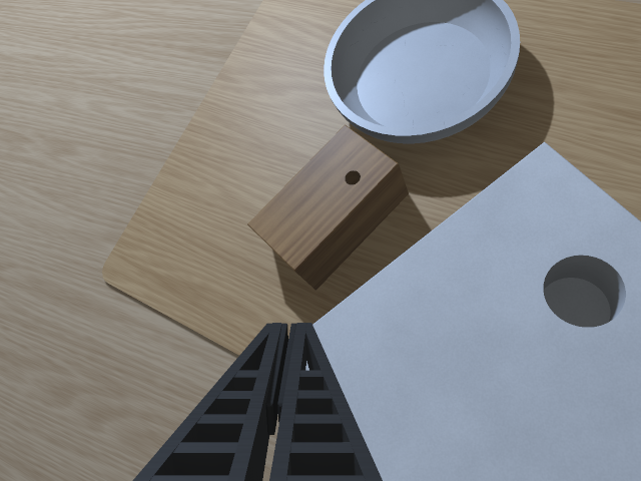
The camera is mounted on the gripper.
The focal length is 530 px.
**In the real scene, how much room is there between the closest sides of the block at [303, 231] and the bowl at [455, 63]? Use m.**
0.006

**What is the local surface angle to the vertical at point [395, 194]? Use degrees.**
0

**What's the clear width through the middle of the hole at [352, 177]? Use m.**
0.008

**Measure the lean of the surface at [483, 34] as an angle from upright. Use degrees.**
50

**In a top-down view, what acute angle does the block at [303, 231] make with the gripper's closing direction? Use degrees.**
43

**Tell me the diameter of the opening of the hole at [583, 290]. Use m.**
0.027

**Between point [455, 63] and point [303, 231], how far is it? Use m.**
0.130

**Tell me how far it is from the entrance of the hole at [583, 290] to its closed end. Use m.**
0.028

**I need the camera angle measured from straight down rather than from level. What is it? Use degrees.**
28

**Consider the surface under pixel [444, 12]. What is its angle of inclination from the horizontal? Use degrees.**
44

